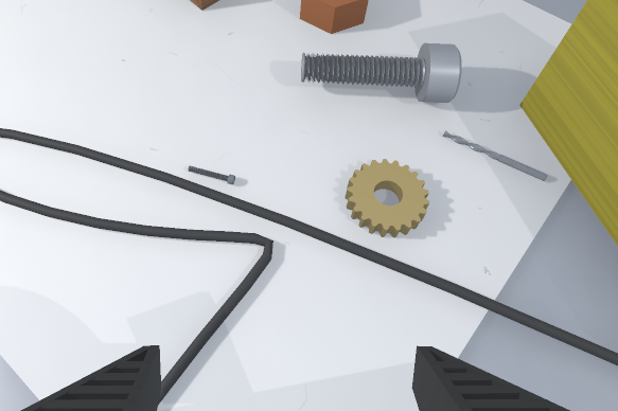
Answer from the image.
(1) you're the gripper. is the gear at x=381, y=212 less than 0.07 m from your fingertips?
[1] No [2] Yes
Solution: 1
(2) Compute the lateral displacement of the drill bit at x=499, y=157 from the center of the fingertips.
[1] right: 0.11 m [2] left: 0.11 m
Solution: 1
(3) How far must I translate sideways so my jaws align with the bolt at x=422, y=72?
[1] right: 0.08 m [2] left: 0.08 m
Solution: 1
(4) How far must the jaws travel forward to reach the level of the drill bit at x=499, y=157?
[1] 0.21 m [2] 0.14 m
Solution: 2
